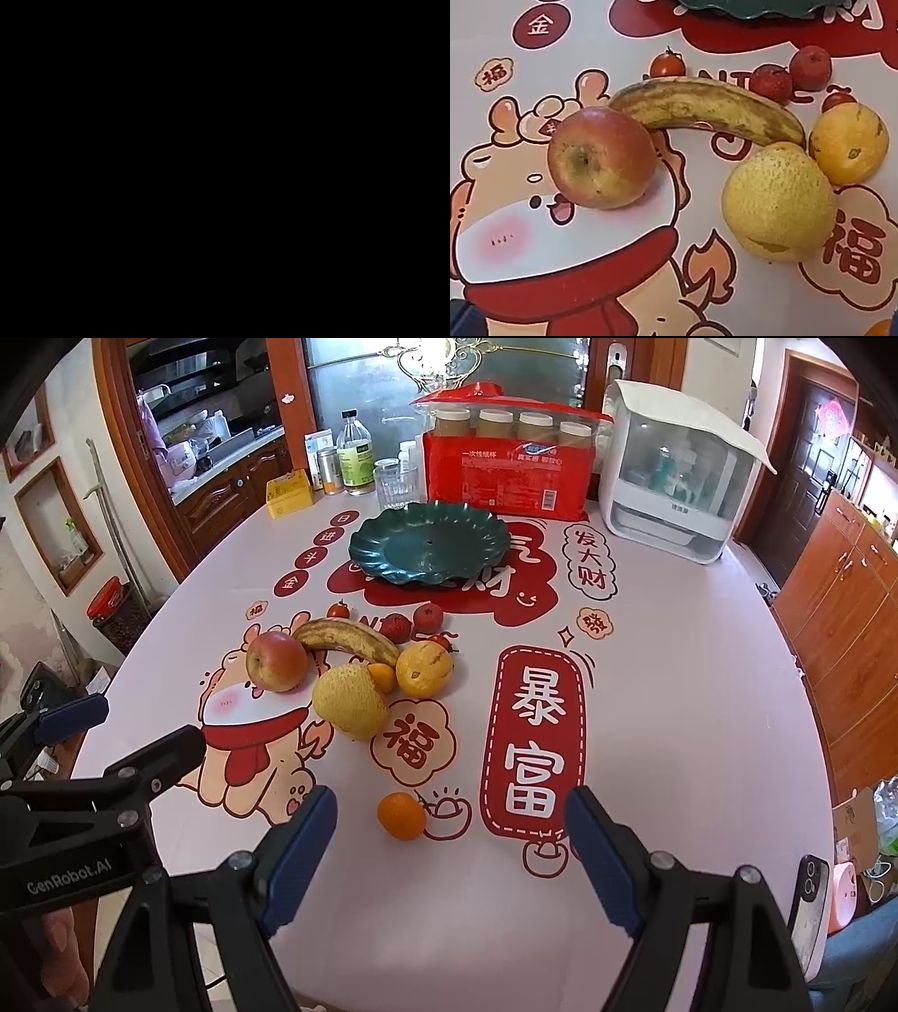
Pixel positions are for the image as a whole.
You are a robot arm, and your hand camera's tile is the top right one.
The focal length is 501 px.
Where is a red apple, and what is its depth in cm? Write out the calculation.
Location: (602, 157)
Endpoints: (583, 108), (620, 208)
Size in pixels = √((620 − 583)² + (208 − 108)²) = 107 px
True size ≈ 6.6 cm
Distance from the camera = focal length × true size / size in pixels = 501 × 6.6 / 107 = 30.9 cm
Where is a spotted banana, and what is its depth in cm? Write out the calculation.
Location: (710, 108)
Endpoints: (614, 95), (798, 120)
Size in pixels = √((798 − 614)² + (120 − 95)²) = 186 px
True size ≈ 13.0 cm
Distance from the camera = focal length × true size / size in pixels = 501 × 13.0 / 186 = 35.0 cm
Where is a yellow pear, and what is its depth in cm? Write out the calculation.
Location: (779, 201)
Endpoints: (744, 159), (816, 252)
Size in pixels = √((816 − 744)² + (252 − 159)²) = 118 px
True size ≈ 6.6 cm
Distance from the camera = focal length × true size / size in pixels = 501 × 6.6 / 118 = 28.0 cm
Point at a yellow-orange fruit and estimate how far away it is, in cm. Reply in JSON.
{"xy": [848, 141], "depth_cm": 30.3}
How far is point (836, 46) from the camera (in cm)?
41.2
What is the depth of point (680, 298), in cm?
29.7
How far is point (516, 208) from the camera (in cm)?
33.5
